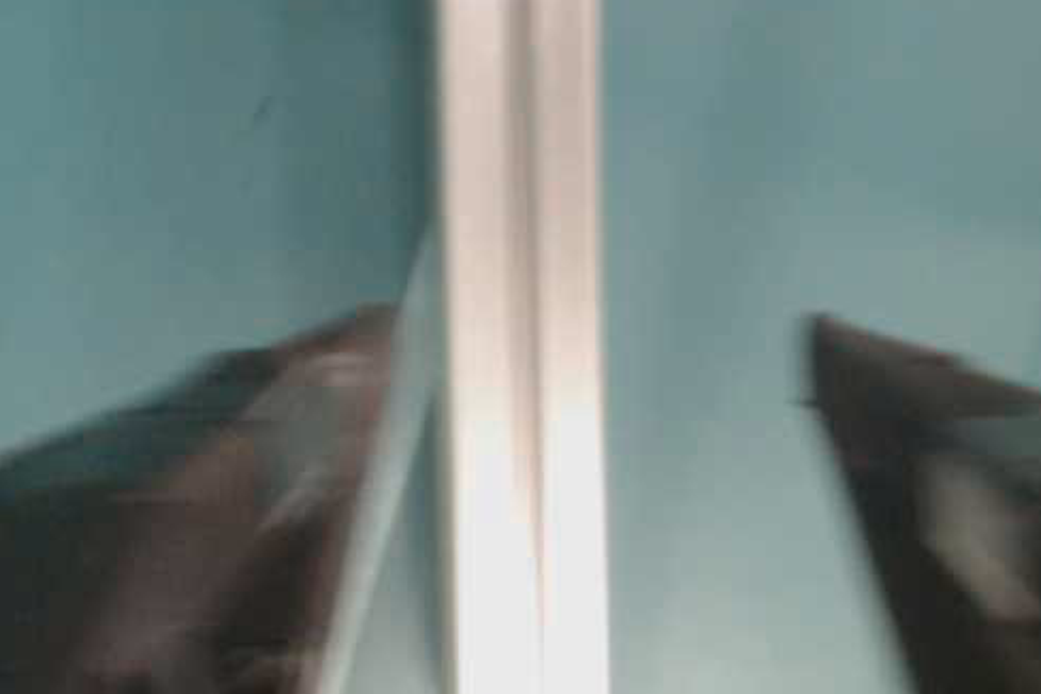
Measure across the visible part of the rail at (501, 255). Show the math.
True size ≈ 3.6 cm
Edge pixels: (444, 256), (600, 255)
Size in the image = √((600 − 444)² + (256 − 255)²) = 156 px
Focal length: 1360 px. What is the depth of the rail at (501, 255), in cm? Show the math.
Distance = focal length × true size ÷ size in the image = 1360 × 3.6 ÷ 156 = 31.4 cm
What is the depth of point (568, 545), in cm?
31.8
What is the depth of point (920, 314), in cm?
34.1
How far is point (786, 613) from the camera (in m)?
0.343
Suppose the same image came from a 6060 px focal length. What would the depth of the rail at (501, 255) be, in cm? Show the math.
Distance = focal length × true size ÷ size in the image = 6060 × 3.6 ÷ 156 = 139.8 cm
